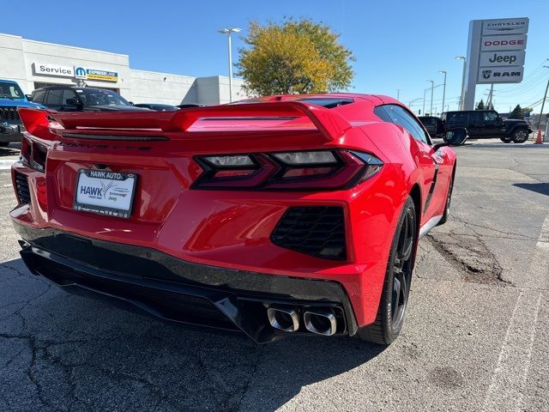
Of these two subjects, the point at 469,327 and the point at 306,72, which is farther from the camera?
the point at 306,72

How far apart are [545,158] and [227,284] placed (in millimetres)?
15891

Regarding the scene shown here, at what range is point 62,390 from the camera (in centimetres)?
193

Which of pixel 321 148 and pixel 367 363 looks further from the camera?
pixel 367 363

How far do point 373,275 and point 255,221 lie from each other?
0.56m

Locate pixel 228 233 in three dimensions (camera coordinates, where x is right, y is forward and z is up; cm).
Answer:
(-18, 162, -11)

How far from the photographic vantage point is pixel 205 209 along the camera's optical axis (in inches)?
64.6

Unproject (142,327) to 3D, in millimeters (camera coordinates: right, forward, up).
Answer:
(-815, 2521, -751)

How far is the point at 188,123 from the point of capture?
1723mm

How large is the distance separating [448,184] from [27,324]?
12.8 ft

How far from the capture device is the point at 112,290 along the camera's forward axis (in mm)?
1969

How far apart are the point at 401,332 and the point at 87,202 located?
1916 millimetres

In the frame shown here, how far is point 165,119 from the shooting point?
5.60 ft

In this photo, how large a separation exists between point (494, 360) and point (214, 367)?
148 cm

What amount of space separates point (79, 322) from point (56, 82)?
32.5 metres

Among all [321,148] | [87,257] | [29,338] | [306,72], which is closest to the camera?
[321,148]

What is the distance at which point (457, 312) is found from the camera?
2715mm

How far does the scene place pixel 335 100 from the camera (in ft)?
8.70

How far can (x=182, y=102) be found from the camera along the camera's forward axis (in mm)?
43875

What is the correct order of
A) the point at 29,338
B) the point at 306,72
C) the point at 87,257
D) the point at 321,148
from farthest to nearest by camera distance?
the point at 306,72
the point at 29,338
the point at 87,257
the point at 321,148

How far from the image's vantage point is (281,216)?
5.13 feet

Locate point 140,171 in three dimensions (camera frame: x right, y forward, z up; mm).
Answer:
(-590, 1791, 153)

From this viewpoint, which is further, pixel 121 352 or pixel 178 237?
pixel 121 352
